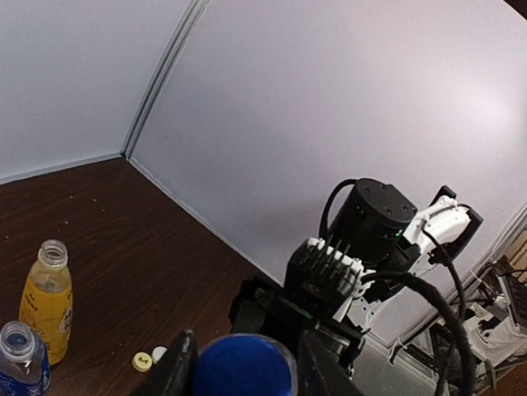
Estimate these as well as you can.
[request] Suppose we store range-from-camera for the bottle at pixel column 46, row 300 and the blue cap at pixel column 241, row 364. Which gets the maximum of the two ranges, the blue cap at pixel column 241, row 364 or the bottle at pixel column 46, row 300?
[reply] The bottle
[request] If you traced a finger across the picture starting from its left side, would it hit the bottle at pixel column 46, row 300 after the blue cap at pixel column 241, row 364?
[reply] No
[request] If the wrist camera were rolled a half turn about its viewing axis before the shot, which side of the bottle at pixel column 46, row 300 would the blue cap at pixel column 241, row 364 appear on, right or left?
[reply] Left
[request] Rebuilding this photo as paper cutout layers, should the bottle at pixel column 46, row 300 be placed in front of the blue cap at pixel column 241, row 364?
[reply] No
